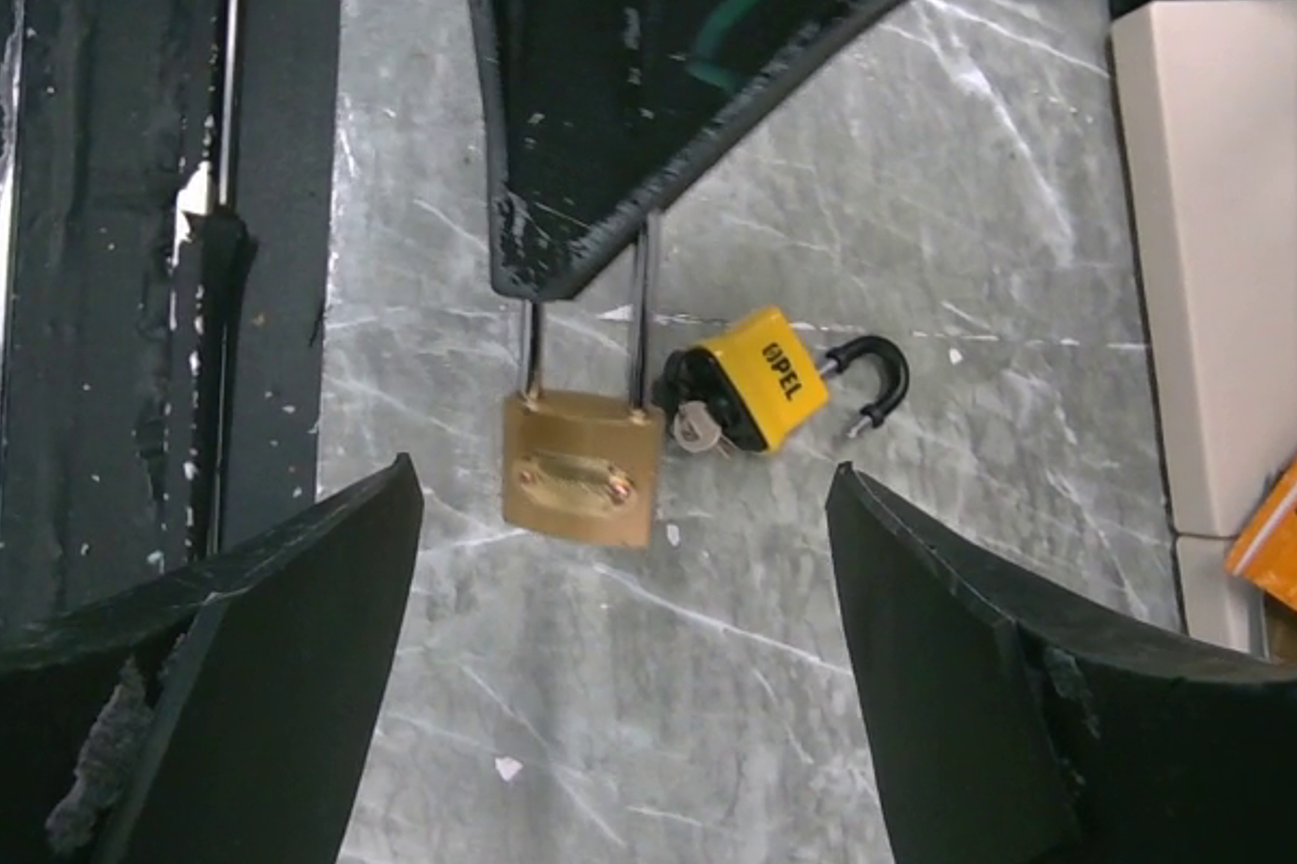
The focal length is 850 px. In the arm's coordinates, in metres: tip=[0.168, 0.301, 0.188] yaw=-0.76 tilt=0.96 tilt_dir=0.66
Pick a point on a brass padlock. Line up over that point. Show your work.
Brass padlock: at (582, 453)
Going straight down, the gripper lands at: (613, 488)
Gap right in the picture ≈ -0.006 m
Gap up in the picture ≈ 0.007 m
Picture right, in the arm's axes = (cos(yaw), sin(yaw)) = (cos(-0.76), sin(-0.76)) = (0.725, -0.689)
Picture up, in the arm's axes = (-sin(yaw), cos(yaw)) = (0.689, 0.725)
Move = gap right × picture right + gap up × picture up = -0.006 × (0.725, -0.689) + 0.007 × (0.689, 0.725) = (0.000, 0.009) m
Goal = tip + move = (0.168, 0.301) + (0.000, 0.009) = (0.168, 0.310) m
Distance to move = √(0.000² + 0.009²) = 0.009 m
Lined up before the move (within 0.02 m)? 0.009 < 0.02, so yes
